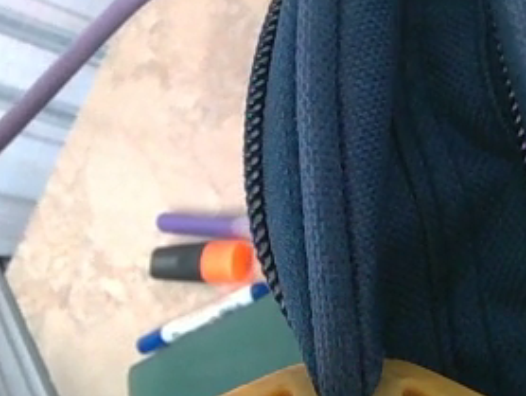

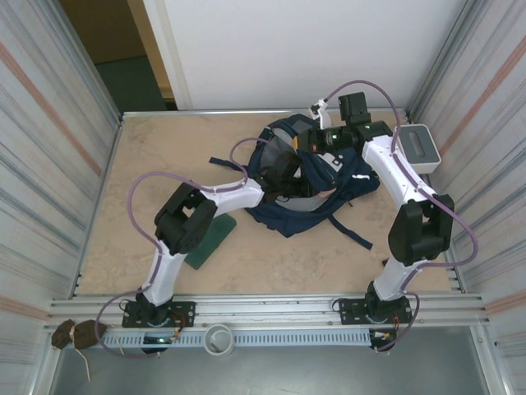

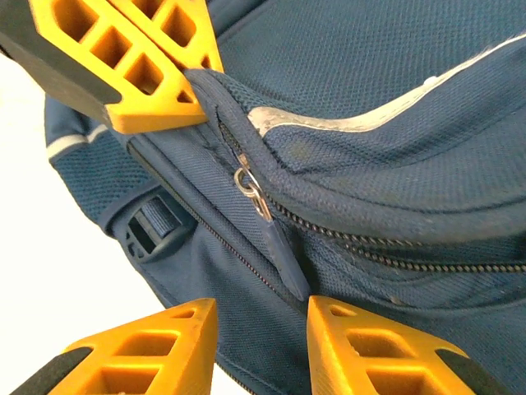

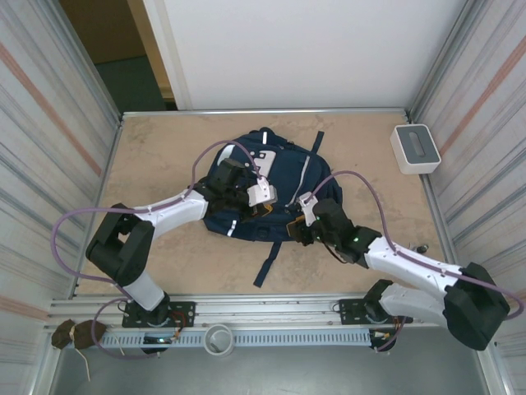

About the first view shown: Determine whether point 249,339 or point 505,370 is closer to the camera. point 505,370
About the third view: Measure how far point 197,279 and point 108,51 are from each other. It's about 0.103 metres.
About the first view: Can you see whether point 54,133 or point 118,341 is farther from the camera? Point 54,133 is the more distant one.
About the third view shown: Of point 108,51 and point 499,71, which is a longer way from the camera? Point 108,51 is farther.
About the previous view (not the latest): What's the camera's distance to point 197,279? Estimated at 0.156 metres.
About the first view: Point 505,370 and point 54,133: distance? Somewhere around 0.771 metres.
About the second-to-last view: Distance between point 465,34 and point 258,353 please The distance is about 0.137 metres.
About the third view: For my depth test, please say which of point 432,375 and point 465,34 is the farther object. Point 465,34 sits farther back.
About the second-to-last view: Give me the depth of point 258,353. Roughly 0.132 metres from the viewpoint.
